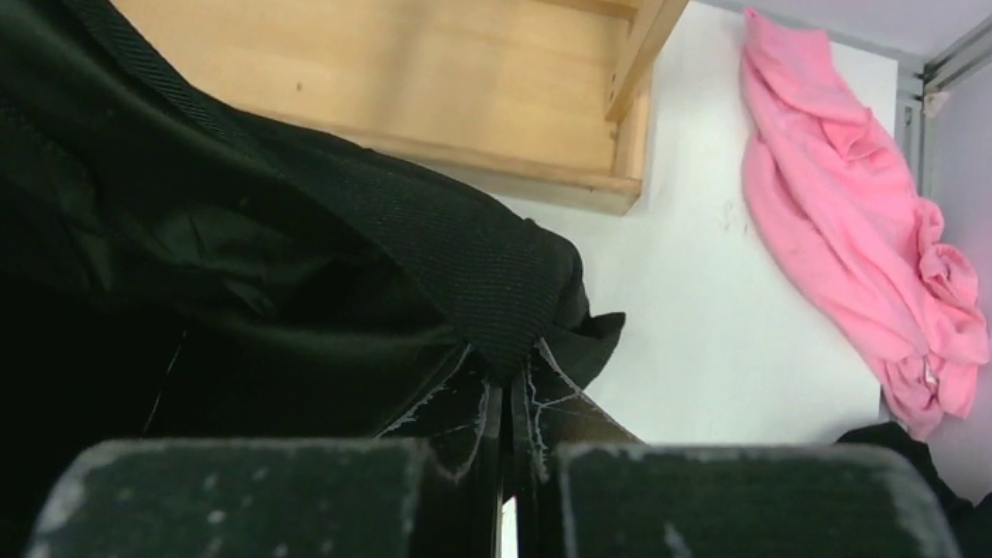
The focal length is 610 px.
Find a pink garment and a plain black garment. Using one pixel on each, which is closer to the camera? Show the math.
Pink garment: pixel (848, 225), depth ≈ 57.0 cm
Plain black garment: pixel (981, 523), depth ≈ 45.8 cm
Depths: 45.8 < 57.0
Answer: plain black garment
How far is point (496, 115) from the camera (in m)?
0.59
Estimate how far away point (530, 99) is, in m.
0.60
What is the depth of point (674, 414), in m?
0.54
